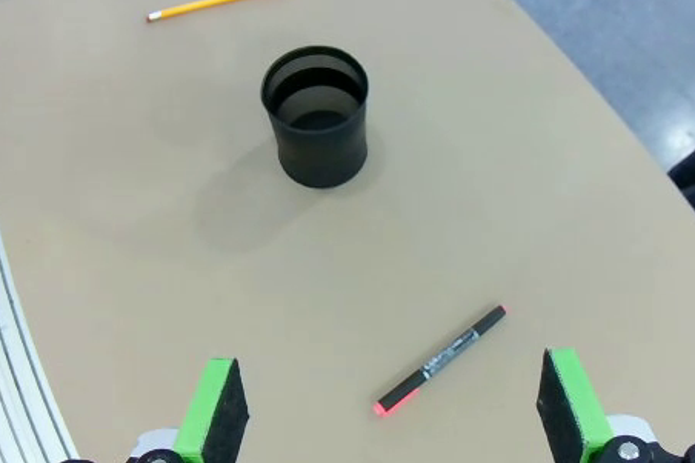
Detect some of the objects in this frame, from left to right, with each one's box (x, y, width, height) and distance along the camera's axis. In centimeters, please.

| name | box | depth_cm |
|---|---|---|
| black cup | [261, 46, 106, 142] | 48.2 |
| black marker pen | [374, 306, 132, 111] | 42.0 |

